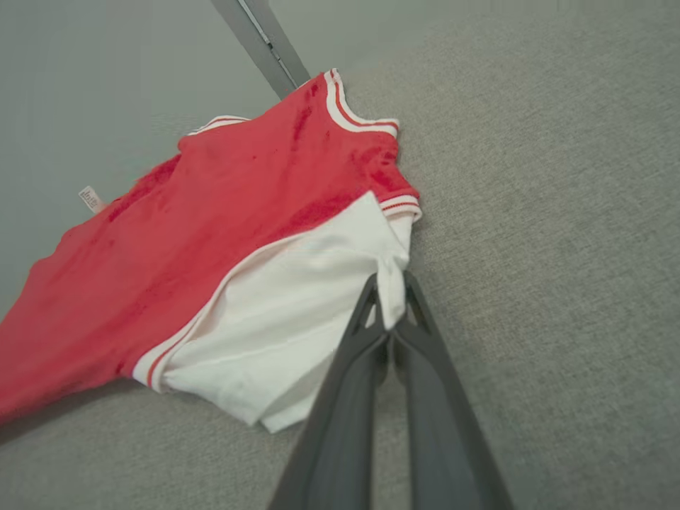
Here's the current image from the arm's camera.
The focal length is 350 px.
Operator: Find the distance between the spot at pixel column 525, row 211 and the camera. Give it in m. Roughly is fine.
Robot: Estimated at 0.14 m.
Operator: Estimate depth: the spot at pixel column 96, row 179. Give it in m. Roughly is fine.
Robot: It's roughly 0.75 m from the lens.
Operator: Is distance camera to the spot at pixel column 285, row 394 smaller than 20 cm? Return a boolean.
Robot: True
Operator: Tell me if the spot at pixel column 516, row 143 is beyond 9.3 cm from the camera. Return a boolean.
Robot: True
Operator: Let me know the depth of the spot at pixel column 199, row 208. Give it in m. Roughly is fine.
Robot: Depth: 0.26 m.
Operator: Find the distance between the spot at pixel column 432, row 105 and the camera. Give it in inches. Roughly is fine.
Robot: Somewhere near 8 in.
